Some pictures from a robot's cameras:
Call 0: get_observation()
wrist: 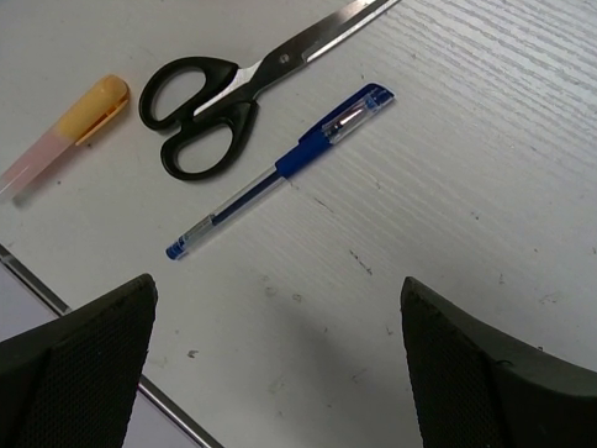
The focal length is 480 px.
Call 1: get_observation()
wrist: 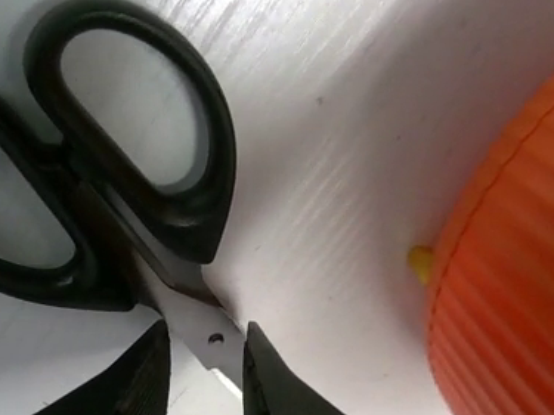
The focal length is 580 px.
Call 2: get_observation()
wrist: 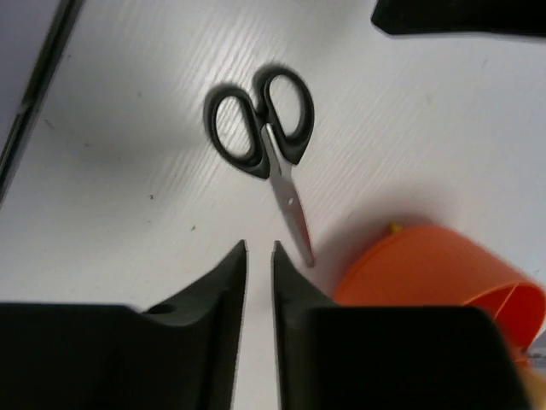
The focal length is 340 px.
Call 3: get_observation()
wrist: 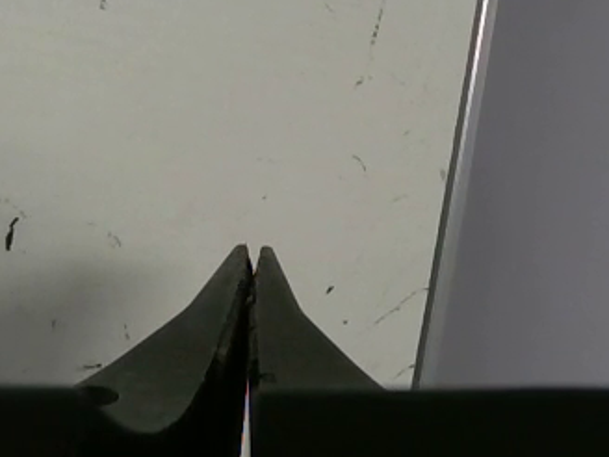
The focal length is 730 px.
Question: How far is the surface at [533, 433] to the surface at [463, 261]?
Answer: around 33.8 cm

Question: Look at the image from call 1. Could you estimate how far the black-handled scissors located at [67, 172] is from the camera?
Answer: around 11.3 cm

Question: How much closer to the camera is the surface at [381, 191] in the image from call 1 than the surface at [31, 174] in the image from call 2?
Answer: 2.5 cm

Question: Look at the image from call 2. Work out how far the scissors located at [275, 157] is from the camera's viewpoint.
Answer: around 21.6 cm

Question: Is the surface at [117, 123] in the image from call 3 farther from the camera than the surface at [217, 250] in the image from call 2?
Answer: nope

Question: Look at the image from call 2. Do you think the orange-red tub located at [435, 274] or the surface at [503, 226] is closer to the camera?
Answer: the orange-red tub located at [435, 274]

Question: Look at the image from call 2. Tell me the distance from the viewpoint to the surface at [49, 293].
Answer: around 20.9 cm

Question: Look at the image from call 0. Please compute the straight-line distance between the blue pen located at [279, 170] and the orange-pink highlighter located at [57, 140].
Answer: around 13.6 cm

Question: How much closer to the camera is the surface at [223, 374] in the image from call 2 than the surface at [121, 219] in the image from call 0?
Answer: 20.7 cm

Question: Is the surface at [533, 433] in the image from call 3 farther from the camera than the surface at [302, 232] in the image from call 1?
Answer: nope

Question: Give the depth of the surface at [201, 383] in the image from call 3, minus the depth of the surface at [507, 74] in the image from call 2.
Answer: -16.6 cm

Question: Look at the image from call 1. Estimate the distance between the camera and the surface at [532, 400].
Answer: around 10.8 cm

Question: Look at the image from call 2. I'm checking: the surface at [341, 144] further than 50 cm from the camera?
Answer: nope

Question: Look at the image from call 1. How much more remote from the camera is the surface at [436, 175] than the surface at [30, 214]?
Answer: around 3.3 cm

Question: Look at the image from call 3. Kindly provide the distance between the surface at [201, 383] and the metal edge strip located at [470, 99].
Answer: around 26.9 cm

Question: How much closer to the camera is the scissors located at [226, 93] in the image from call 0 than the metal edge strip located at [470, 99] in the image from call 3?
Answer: 7.6 cm

